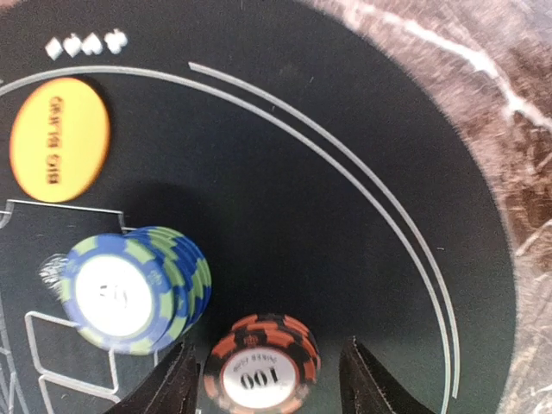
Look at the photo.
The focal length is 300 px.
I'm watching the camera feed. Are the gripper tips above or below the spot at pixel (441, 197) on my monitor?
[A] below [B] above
[A] below
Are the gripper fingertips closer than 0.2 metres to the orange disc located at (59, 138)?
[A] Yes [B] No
[A] Yes
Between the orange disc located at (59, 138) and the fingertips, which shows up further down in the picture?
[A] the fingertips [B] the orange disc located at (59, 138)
[A] the fingertips
